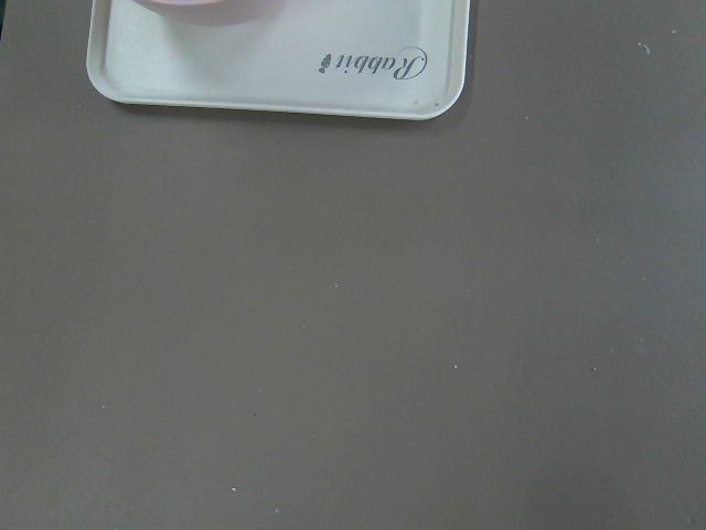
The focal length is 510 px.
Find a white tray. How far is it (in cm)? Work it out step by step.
Position in the image: (276, 67)
Edge pixels: (86, 60), (466, 60)
Apparent size = 466 − 86 = 380 px
Real size ≈ 31.4 cm
Depth = focal length × real size / apparent size = 510 × 31.4 / 380 = 42.1 cm
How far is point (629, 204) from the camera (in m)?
0.41
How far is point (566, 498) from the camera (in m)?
0.40
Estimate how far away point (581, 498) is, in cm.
40.2
